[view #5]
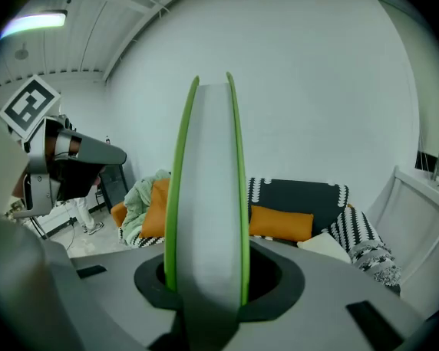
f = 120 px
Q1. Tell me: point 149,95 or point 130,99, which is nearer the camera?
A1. point 149,95

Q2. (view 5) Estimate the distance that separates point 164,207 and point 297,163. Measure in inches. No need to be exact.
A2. 33

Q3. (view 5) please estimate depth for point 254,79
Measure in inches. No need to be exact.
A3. 23

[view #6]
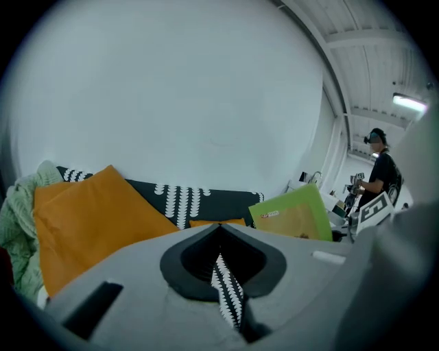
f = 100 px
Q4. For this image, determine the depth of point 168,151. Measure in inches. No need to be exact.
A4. 19

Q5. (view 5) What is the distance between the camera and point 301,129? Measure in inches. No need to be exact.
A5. 22

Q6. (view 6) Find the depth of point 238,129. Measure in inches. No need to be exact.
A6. 23

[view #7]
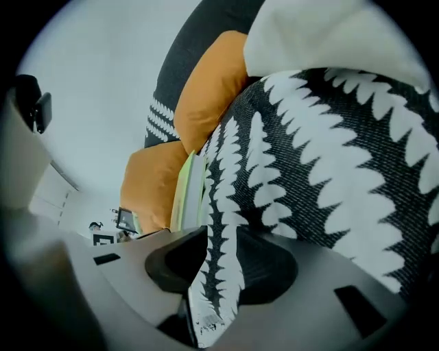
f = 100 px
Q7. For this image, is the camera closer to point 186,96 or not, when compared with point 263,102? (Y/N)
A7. N

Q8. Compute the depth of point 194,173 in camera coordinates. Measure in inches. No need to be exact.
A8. 7

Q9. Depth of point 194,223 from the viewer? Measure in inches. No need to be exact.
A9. 7

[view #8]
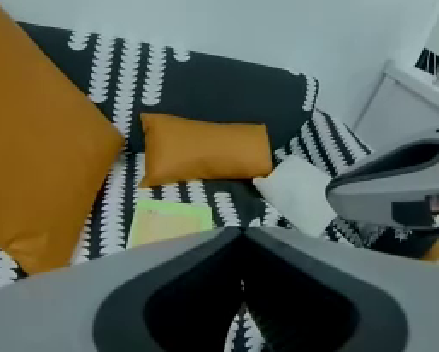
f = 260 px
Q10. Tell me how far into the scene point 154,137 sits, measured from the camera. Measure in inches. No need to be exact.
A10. 26

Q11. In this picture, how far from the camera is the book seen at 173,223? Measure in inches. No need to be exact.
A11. 22

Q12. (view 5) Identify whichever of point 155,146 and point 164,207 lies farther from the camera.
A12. point 155,146

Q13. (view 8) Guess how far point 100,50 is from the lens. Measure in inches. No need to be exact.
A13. 23

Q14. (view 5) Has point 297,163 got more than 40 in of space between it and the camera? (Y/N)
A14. N

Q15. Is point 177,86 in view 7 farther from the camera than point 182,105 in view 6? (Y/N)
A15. N

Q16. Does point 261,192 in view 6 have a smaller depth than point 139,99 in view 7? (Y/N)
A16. N

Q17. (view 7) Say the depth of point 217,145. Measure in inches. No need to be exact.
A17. 9

